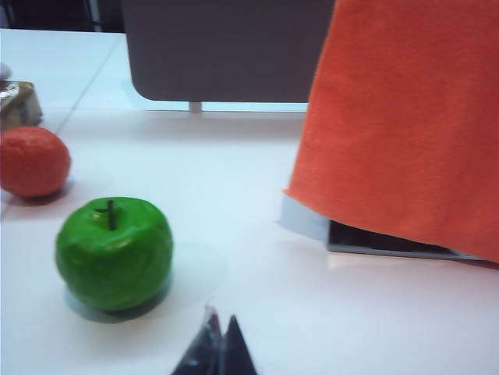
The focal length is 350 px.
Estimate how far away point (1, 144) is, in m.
0.333
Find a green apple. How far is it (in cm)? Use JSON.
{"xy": [115, 251], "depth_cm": 22.4}
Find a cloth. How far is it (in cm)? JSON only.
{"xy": [405, 133], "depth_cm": 30.7}
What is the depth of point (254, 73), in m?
0.606
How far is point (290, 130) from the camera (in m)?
0.591
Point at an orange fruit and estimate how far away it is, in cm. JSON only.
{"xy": [31, 161], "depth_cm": 33.8}
